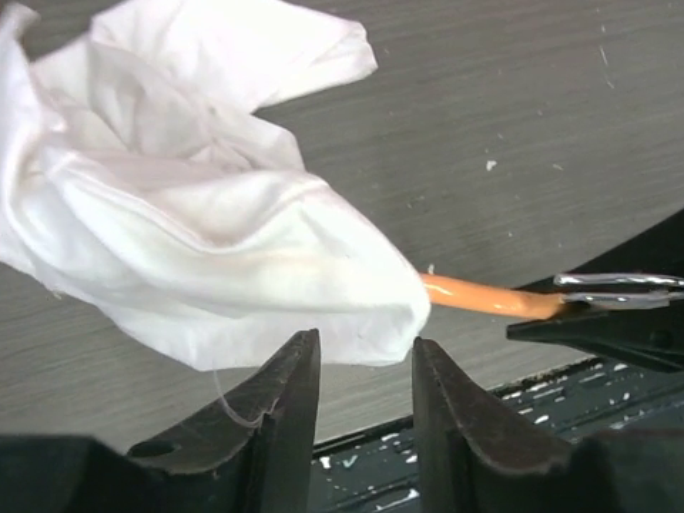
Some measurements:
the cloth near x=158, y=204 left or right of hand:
left
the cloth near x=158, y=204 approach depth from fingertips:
2.5 inches
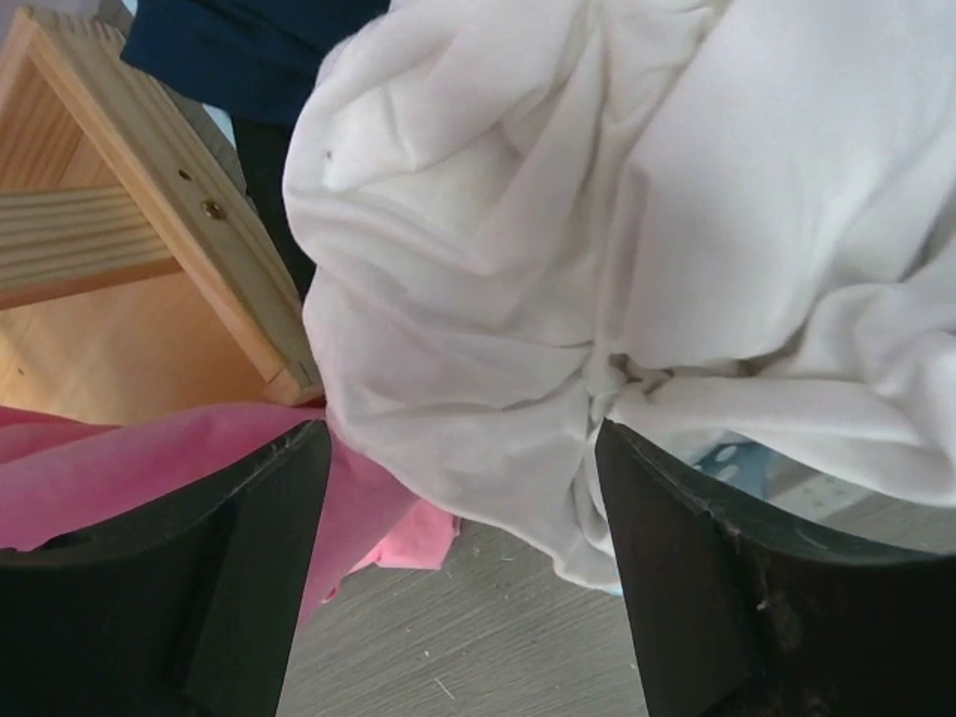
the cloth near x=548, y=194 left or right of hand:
right
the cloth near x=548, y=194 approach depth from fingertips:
2.1 inches
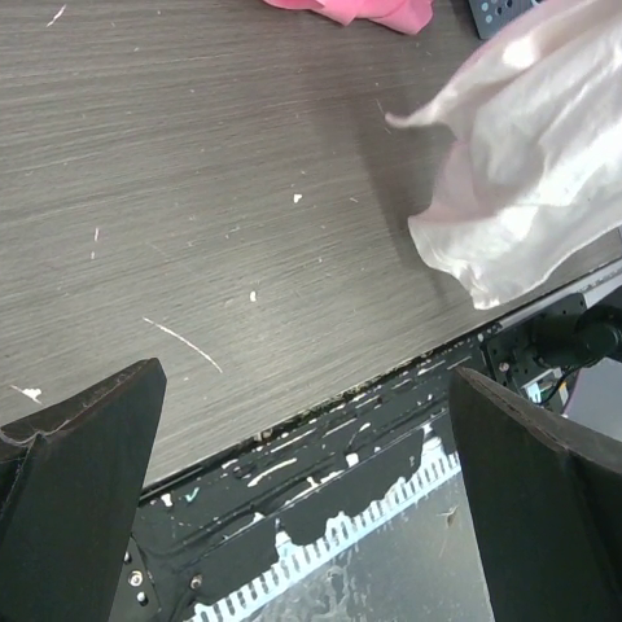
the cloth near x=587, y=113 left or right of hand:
right
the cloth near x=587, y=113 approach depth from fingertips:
10.1 inches
